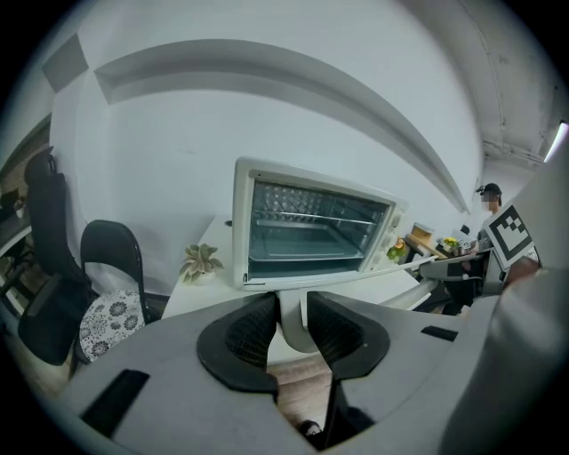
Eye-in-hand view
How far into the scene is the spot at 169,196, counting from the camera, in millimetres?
518 millimetres
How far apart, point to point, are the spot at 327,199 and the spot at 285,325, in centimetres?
45.0 centimetres
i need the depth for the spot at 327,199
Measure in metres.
0.480 metres
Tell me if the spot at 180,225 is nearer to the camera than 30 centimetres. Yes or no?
no
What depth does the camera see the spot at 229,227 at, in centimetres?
53.1 centimetres
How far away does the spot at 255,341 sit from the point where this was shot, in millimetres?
76 millimetres
